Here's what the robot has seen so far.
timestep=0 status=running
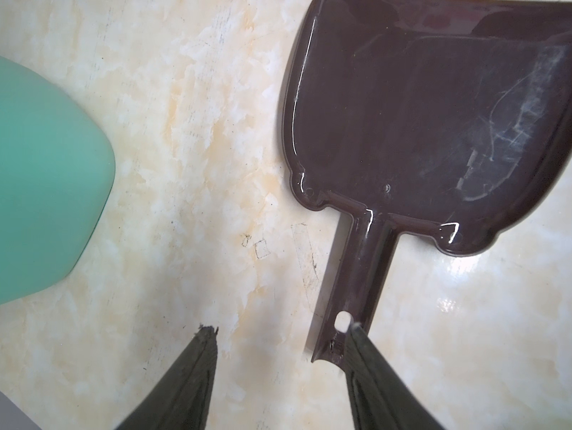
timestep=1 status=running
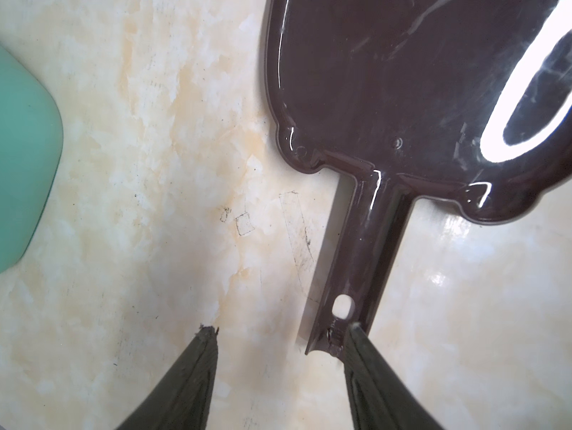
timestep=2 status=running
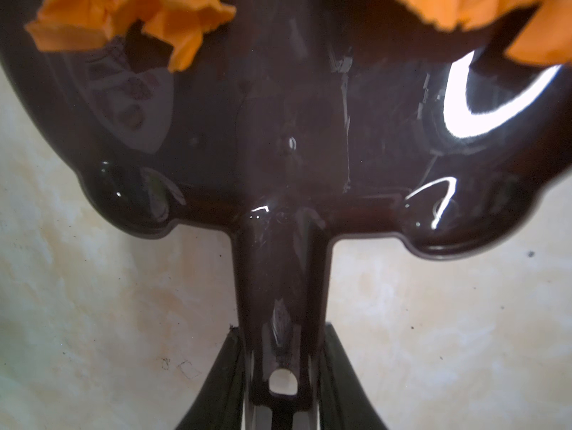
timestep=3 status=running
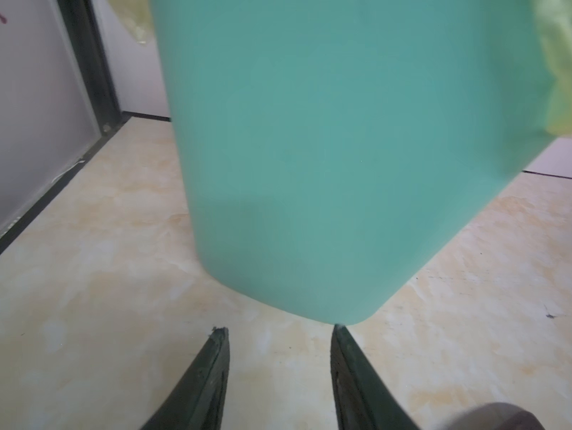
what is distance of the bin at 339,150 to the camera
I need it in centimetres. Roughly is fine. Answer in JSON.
{"result_cm": 10}

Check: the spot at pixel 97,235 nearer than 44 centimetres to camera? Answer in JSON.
{"result": true}

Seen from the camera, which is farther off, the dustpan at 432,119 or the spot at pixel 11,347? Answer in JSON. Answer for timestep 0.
{"result": "spot at pixel 11,347"}

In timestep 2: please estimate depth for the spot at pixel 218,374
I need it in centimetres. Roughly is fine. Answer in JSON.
{"result_cm": 6}

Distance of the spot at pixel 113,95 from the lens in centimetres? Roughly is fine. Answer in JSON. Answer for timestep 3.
{"result_cm": 37}

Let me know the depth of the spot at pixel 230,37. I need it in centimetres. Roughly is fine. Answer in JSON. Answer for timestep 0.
{"result_cm": 19}

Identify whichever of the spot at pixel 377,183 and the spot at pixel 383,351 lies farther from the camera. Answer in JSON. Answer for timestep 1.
{"result": "spot at pixel 383,351"}

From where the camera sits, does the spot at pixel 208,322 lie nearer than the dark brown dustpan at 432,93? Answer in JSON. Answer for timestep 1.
{"result": false}

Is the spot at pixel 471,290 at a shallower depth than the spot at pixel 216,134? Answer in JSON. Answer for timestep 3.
{"result": false}

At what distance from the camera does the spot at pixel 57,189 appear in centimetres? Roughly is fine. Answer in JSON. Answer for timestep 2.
{"result_cm": 10}

